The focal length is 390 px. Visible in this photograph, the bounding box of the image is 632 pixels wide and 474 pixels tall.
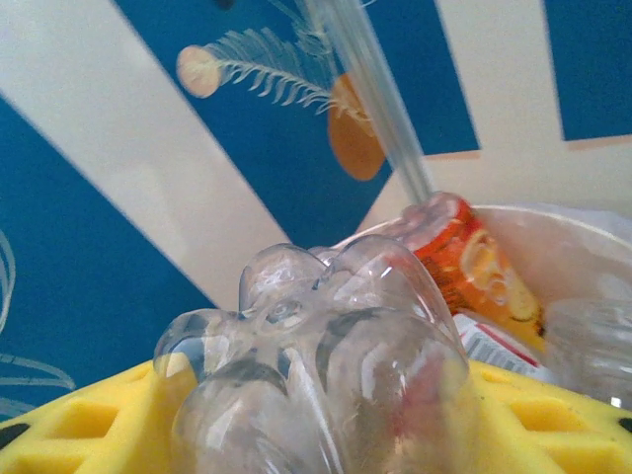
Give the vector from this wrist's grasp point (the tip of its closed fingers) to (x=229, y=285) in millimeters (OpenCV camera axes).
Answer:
(-100, 21, 347)

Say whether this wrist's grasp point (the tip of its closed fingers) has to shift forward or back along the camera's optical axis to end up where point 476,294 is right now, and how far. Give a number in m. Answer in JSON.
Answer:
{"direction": "forward", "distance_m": 0.136}

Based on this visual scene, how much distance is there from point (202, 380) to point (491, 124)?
579 mm

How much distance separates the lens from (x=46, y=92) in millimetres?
308

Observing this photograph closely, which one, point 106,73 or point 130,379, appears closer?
point 130,379

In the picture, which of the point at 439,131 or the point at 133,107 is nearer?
the point at 133,107

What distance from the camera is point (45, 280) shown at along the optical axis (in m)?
0.313

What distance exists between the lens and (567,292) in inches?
9.13

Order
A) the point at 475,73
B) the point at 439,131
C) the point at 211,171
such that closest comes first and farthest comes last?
the point at 211,171 → the point at 475,73 → the point at 439,131

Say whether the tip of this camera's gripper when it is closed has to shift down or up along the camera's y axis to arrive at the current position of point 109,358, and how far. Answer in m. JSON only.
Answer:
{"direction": "down", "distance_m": 0.077}

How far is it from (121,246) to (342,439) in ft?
1.131

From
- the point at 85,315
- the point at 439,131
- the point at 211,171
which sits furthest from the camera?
the point at 439,131

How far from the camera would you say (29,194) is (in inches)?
11.91

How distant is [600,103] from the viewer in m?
0.459

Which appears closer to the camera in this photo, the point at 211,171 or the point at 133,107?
the point at 133,107

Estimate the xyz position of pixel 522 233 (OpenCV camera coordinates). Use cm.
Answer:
(12.5, -0.2, 23.5)

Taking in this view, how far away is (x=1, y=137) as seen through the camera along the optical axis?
28.9 cm

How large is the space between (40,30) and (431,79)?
45.8cm

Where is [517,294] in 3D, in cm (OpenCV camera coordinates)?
(12.4, 3.6, 23.9)

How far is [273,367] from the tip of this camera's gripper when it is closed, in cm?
2.6

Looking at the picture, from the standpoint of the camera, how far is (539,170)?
1.847 feet

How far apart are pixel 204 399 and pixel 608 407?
72mm

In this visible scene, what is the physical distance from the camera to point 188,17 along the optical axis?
39.0 centimetres

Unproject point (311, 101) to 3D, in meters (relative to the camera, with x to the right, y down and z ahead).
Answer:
(-0.007, -0.181, 0.519)

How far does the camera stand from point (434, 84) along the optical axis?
554 millimetres

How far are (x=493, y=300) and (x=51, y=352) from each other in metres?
0.342

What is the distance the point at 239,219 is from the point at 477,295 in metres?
0.289
